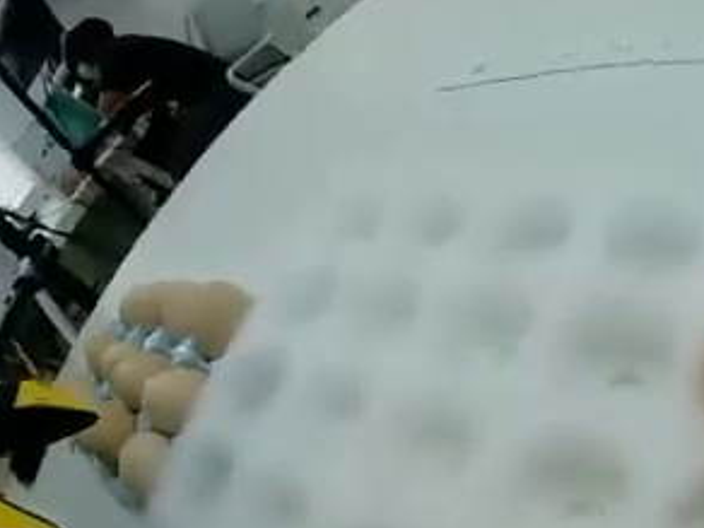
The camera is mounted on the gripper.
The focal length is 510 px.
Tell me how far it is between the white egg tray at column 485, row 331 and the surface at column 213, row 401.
around 0.153m
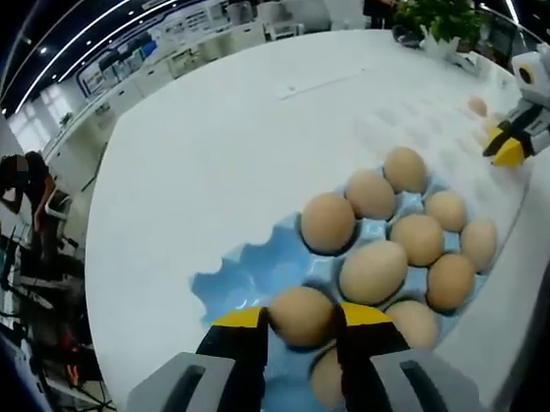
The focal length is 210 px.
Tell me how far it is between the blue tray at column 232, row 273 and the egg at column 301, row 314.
around 0.080m
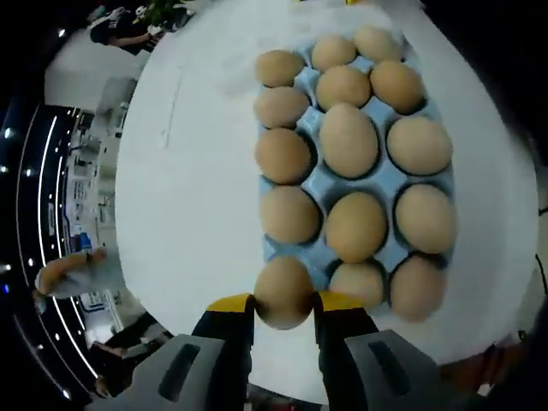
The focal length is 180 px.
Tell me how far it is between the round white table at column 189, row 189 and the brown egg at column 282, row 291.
around 0.222m
